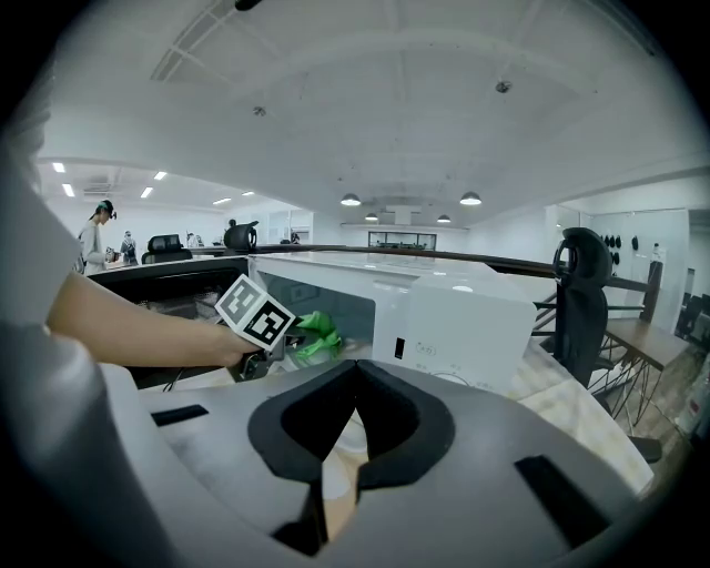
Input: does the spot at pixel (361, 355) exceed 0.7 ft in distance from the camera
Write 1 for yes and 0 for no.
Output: 1
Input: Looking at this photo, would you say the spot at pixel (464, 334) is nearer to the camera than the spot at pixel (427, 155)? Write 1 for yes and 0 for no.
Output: 1
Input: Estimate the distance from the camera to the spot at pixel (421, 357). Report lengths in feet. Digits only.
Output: 0.4
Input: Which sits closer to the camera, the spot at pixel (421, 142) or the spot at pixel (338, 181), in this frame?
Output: spot at pixel (421, 142)
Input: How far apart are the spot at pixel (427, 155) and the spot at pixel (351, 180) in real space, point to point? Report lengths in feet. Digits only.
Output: 7.5
